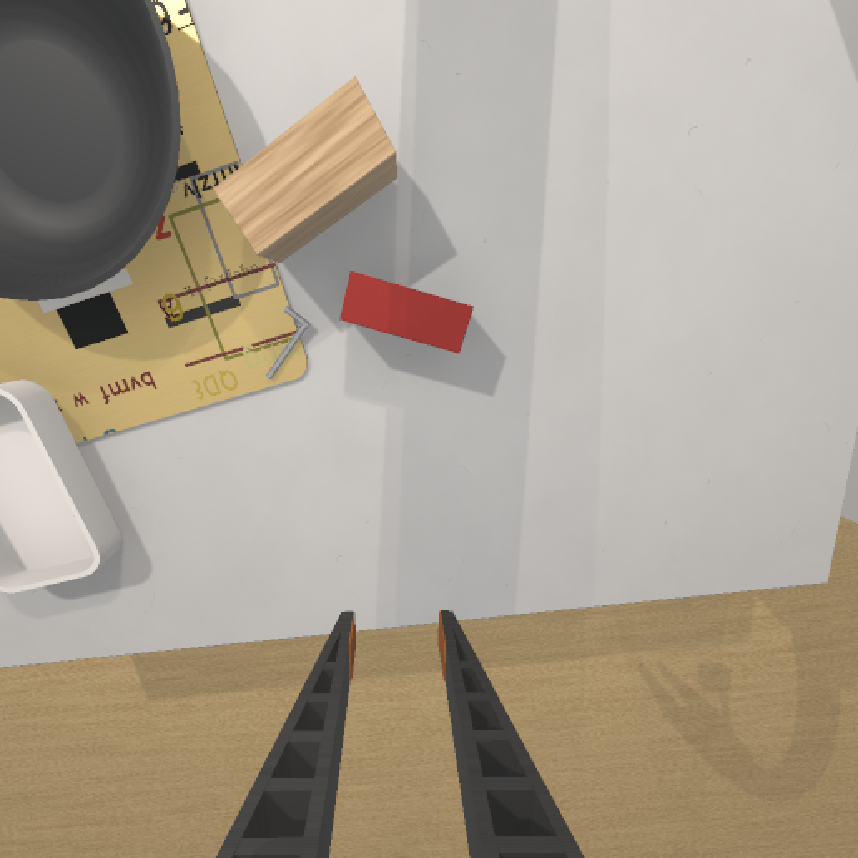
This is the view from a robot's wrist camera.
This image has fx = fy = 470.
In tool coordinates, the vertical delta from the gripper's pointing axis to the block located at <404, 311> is 10.8 centimetres up.
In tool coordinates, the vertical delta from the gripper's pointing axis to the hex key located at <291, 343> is 9.2 centimetres up.
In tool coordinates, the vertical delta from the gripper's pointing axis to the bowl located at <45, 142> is 18.7 centimetres up.
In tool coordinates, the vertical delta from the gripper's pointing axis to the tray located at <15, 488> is 0.6 centimetres up.
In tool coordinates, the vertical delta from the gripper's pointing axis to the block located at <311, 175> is 16.2 centimetres up.
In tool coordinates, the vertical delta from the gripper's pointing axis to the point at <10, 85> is 21.0 centimetres up.
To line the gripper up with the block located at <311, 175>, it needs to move 3.6 centimetres left.
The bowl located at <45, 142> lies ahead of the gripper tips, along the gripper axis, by 12.0 centimetres.
